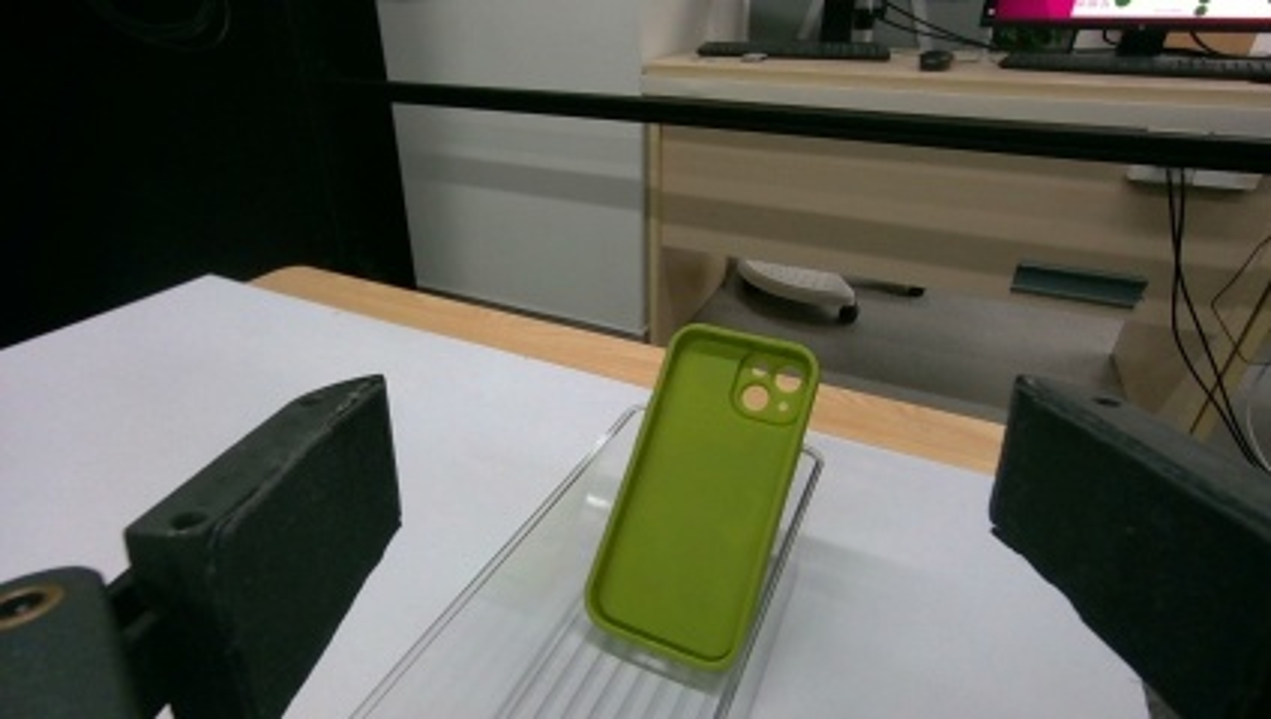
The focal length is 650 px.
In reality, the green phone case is 2.9 inches wide.
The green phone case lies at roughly 11.8 inches from the camera.
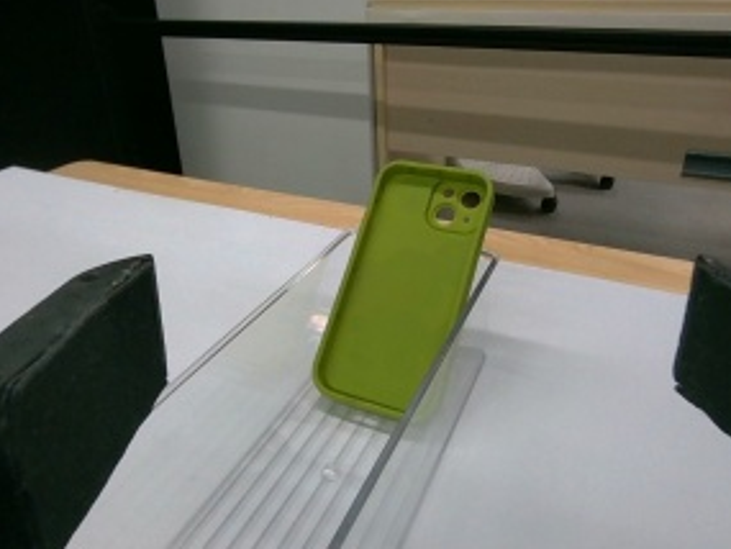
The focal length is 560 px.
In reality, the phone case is 3.0 inches wide.
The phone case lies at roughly 13.1 inches from the camera.
